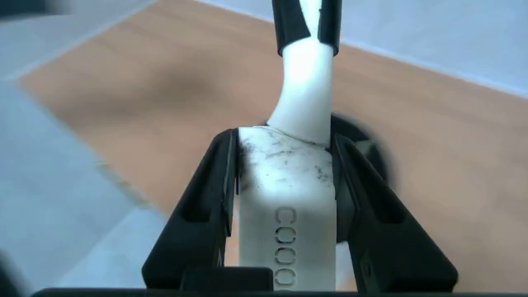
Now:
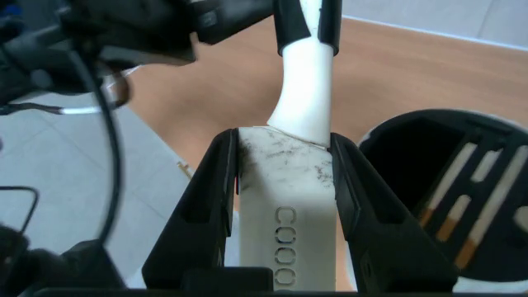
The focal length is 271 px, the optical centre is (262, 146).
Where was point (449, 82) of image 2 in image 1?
[351, 82]
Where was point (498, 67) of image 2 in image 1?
[389, 70]
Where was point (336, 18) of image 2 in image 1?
on the gripper
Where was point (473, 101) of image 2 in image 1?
[369, 99]
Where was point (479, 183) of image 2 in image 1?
hidden
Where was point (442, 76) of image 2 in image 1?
[347, 76]
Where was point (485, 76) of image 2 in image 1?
[379, 77]
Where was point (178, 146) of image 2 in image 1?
[98, 143]
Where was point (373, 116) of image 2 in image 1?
hidden
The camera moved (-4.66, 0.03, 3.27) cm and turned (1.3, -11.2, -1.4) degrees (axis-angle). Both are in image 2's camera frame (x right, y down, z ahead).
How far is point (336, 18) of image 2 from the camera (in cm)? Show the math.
Same point in image 1: it moves with the camera, so can't triangulate
Depth by eye ≈ 12.5 cm
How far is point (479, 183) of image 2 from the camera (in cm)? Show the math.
Same point in image 1: hidden, so can't triangulate
Depth by eye ≈ 19.1 cm
